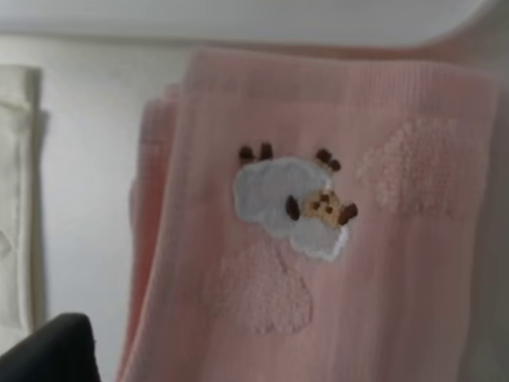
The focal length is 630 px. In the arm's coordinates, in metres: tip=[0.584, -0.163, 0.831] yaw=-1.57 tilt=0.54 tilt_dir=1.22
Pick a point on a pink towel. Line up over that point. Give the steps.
Pink towel: at (307, 201)
Going straight down, the gripper lands at: (471, 203)
Gap right in the picture: about -0.036 m
Gap up in the picture: about 0.007 m
Picture right, in the arm's axes = (cos(yaw), sin(yaw)) = (cos(-1.57), sin(-1.57)) = (0.001, -1.000)
Picture up, in the arm's axes = (-sin(yaw), cos(yaw)) = (1.000, 0.001)
Move = gap right * picture right + gap up * picture up = -0.036 * (0.001, -1.000) + 0.007 * (1.000, 0.001) = (0.007, 0.036) m
Target = tip + move = (0.584, -0.163) + (0.007, 0.036) = (0.591, -0.127) m
Distance to move = sqrt(0.007^2 + 0.036^2) = 0.037 m
Lined up before the move (within 0.02 m)? 0.037 >= 0.02, so no
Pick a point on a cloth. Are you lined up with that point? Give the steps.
Cloth: at (9, 85)
Going straight down, the gripper lands at: (471, 203)
Gap right in the picture: about -0.205 m
Gap up in the picture: about 0.029 m
Picture right, in the arm's axes = (cos(yaw), sin(yaw)) = (cos(-1.57), sin(-1.57)) = (0.001, -1.000)
Picture up, in the arm's axes = (-sin(yaw), cos(yaw)) = (1.000, 0.001)
Move = gap right * picture right + gap up * picture up = -0.205 * (0.001, -1.000) + 0.029 * (1.000, 0.001) = (0.029, 0.205) m
Target = tip + move = (0.584, -0.163) + (0.029, 0.205) = (0.613, 0.042) m
Distance to move = sqrt(0.029^2 + 0.205^2) = 0.207 m
Lined up (within 0.02 m)? 0.207 >= 0.02, so no
